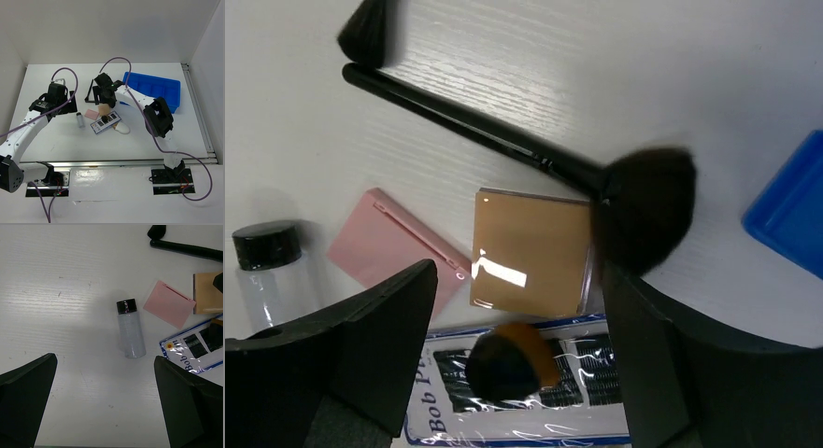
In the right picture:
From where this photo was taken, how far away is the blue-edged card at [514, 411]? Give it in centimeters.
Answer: Somewhere near 22.2cm.
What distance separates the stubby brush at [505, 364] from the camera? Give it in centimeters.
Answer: Maybe 19.4cm.
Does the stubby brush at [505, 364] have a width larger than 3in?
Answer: No.
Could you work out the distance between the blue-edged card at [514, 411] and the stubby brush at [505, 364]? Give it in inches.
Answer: About 1.9in.
